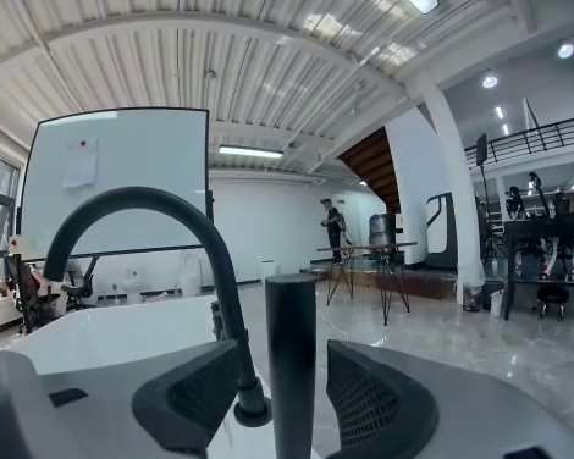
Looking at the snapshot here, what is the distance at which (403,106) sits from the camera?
2.219 metres

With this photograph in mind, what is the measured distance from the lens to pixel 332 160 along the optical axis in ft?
13.653

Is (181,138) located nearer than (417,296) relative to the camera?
Yes

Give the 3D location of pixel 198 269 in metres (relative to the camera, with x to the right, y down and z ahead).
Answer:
(-1.839, 0.798, 3.503)

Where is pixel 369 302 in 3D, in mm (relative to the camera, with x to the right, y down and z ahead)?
(1084, 927, 2157)

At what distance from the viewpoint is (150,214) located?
86.6 centimetres

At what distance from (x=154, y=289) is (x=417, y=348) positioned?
4.359 metres

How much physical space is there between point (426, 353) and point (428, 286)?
4.236ft

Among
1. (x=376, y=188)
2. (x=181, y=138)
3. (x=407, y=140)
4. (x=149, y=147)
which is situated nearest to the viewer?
(x=149, y=147)

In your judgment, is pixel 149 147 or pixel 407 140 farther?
pixel 407 140

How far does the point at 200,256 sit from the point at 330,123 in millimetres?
3700

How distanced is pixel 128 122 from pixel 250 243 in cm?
361.5

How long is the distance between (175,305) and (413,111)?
3705mm

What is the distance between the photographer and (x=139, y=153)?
0.864 meters

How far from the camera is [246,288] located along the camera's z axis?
3705 millimetres

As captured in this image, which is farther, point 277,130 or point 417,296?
point 277,130

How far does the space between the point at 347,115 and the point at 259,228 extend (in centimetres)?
302.2

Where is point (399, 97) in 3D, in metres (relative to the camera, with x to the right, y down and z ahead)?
(1.574, -1.897, 2.099)

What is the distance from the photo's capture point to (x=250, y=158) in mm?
4105

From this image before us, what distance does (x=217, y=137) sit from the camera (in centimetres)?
311.7

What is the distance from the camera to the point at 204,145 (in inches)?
41.63

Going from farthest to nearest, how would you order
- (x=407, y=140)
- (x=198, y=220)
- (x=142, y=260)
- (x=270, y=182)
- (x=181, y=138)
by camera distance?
(x=270, y=182) > (x=142, y=260) > (x=407, y=140) > (x=181, y=138) > (x=198, y=220)

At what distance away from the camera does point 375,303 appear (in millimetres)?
2063
